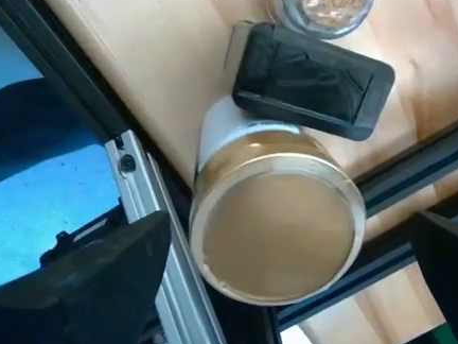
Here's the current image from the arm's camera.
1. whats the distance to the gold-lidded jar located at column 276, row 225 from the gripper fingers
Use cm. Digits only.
0.7
